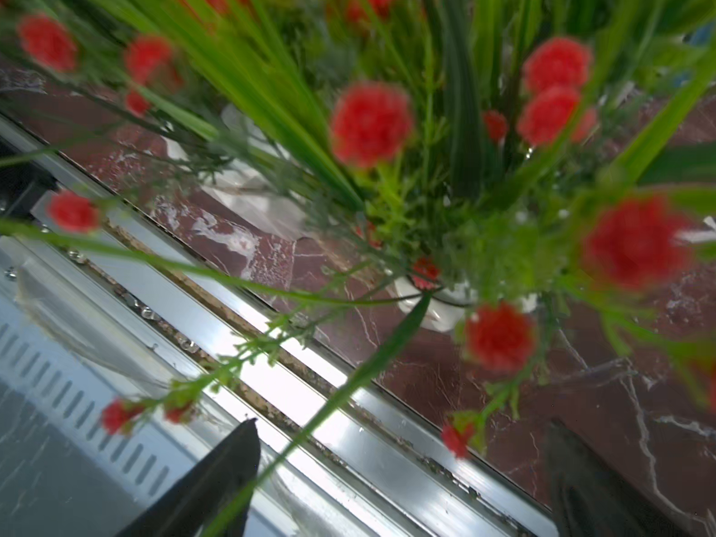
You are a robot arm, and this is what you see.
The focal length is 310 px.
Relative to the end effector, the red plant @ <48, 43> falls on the left.
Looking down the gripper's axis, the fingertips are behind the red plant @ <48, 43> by 0.01 m.
